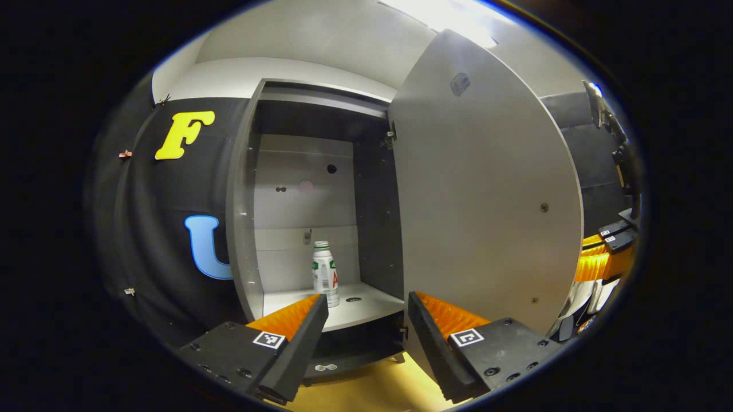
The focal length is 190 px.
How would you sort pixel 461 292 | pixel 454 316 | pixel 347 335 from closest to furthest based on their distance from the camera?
pixel 454 316, pixel 461 292, pixel 347 335

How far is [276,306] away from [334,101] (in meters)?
0.65

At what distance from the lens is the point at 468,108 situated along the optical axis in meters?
0.23

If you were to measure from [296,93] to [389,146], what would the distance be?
294 millimetres

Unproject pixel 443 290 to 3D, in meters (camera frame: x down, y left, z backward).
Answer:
(0.185, -0.155, -0.307)

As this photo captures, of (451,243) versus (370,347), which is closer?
(451,243)

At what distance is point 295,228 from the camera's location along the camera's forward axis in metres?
0.57

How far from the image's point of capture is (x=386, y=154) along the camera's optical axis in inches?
18.99

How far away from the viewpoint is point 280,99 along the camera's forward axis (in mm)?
326

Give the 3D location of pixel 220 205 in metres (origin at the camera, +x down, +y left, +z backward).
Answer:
(-0.012, 0.600, -0.591)

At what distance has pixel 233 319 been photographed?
0.51 meters

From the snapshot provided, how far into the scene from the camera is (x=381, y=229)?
524 mm

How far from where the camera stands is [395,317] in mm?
439

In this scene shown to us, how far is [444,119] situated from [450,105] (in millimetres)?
36

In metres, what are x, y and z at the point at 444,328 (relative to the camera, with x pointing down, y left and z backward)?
(0.085, -0.049, -0.084)

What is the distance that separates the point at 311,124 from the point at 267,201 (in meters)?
0.31

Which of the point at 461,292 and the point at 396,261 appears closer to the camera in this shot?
the point at 461,292

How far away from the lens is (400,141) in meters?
0.41

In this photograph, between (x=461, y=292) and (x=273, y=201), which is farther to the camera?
(x=273, y=201)

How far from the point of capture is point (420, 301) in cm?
12.7

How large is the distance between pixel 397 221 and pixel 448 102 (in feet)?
1.10

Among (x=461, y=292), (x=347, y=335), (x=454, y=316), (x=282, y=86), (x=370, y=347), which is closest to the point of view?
(x=454, y=316)
